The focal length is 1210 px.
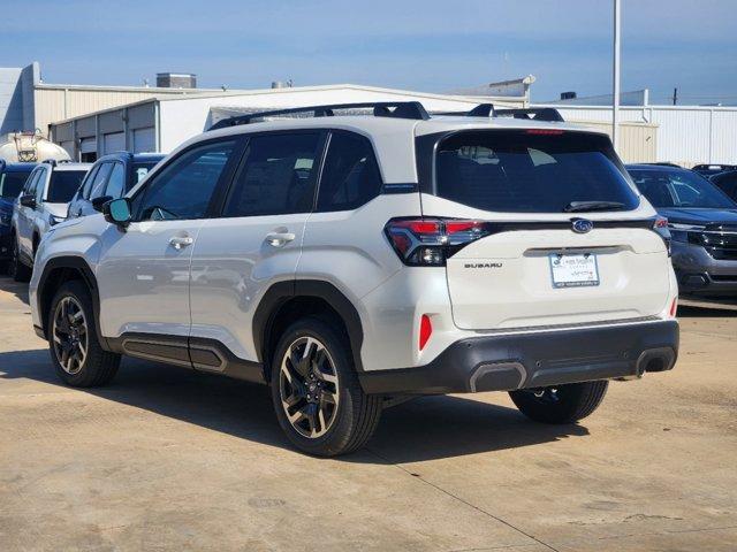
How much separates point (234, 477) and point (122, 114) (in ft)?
105

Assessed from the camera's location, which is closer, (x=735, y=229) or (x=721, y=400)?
(x=721, y=400)

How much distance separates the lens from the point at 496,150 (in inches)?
257

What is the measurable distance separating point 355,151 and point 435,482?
1885 mm

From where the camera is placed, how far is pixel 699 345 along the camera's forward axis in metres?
11.6

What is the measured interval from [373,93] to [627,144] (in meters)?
12.4

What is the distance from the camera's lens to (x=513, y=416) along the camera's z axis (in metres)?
8.15

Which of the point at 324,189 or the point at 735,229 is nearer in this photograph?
the point at 324,189

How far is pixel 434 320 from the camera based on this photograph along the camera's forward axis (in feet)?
20.0

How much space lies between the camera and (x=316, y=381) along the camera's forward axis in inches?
267

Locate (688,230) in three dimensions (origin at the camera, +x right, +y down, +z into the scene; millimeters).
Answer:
(3743, -533, 14148)

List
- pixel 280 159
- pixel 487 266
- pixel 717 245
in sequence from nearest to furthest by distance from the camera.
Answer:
1. pixel 487 266
2. pixel 280 159
3. pixel 717 245

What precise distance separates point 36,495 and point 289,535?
56.8 inches

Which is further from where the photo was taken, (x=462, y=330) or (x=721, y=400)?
(x=721, y=400)

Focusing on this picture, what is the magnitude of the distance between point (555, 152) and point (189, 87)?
45.2 meters

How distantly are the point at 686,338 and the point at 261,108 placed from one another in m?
25.9

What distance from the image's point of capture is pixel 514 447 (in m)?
7.18

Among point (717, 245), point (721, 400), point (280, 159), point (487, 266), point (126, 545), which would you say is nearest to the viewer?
point (126, 545)

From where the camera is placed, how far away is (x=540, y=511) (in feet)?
19.1

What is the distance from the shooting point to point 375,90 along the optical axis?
37344 mm

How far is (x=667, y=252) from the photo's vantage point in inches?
274

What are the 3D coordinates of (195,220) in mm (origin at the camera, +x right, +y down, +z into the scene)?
(-1110, -358, 7738)

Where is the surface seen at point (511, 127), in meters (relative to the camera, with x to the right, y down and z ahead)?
(0.78, -0.81, 6.59)
